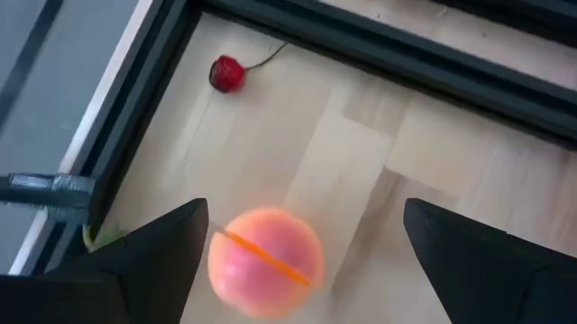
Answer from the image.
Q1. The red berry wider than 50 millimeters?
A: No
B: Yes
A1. A

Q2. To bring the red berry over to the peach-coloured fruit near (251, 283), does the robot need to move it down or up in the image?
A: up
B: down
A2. B

